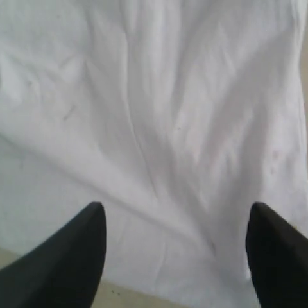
<question>For alignment with the fabric seen at (185, 115), what lateral step should the arm take in meters?</question>
<answer>0.007 metres right</answer>
<question>Teleop check — nudging the hand 0.2 metres forward, would it still be short of the fabric seen at (185, 115)?</question>
<answer>nope</answer>
<question>Homework: in the wrist camera image, how far above or below the gripper axis is the fabric seen at (185, 115) in meters?</question>
<answer>0.011 metres up</answer>
